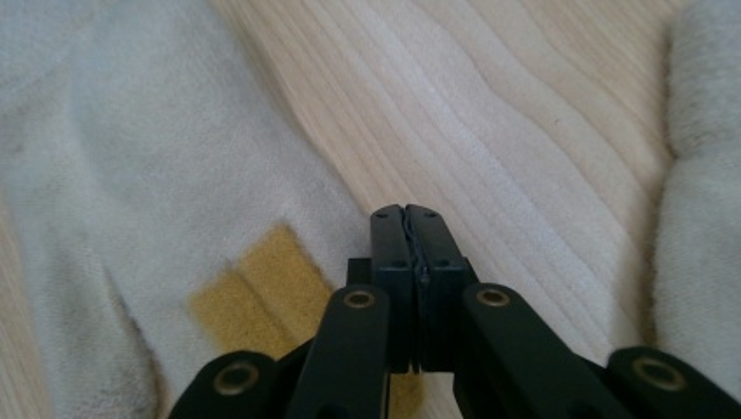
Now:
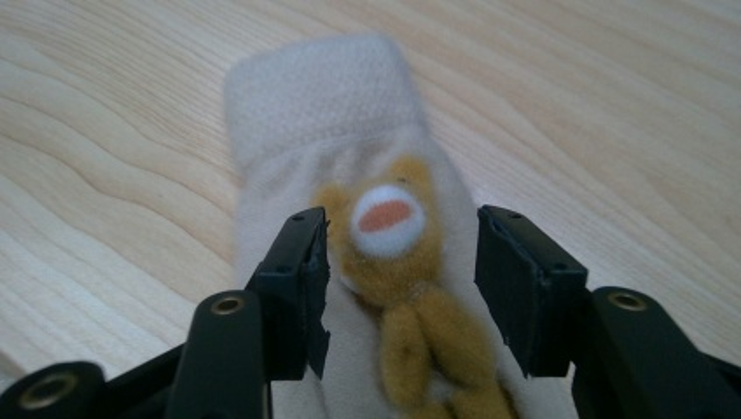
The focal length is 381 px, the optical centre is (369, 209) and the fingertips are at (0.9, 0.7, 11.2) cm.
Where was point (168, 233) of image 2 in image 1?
[561, 167]
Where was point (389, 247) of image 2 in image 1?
out of view
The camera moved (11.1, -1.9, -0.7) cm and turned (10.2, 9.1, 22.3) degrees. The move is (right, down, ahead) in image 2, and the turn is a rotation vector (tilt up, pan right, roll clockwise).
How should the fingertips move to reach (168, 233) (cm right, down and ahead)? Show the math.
In image 1: (561, 167)
Lens distortion: small
With the camera's turn undone = (561, 167) rotated by (-10.2, -9.1, -22.3) degrees = (474, 181)
Shift in x = 474 − 168 = 306 px
Pixels from centre = 474 − 369 = 105 px
Depth = (focal length × move right − pixels from centre × move ahead) / shift = (381 × 11.1 − 105 × (-0.7)) / 306 = (4229.1 − (-73.5)) / 306 = 4302.6 / 306 = 14.1 cm
Right of the camera = (x − centre x) × depth / focal length = (168 − 369) × 14.1 / 381 = -7.4 cm
Down from the camera = (y − centre y) × depth / focal length = (233 − 209) × 14.1 / 381 = 0.9 cm
Offset = (right, down, depth) − fingertips = (-7.4, 0.9, 14.1) − (0.9, 0.7, 11.2) = (-8.3, 0.2, 2.9) cm
Between the fingers? no
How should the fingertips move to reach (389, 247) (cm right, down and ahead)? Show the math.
In image 1: out of view, so can't triangulate
Estimated depth ≈ 11.9 cm
Right of the camera = (x − centre x) × depth / focal length = (389 − 369) × 11.9 / 381 = 0.6 cm
Down from the camera = (y − centre y) × depth / focal length = (247 − 209) × 11.9 / 381 = 1.2 cm
Offset = (right, down, depth) − fingertips = (0.6, 1.2, 11.9) − (0.9, 0.7, 11.2) = (-0.3, 0.5, 0.7) cm
Between the fingers? yes
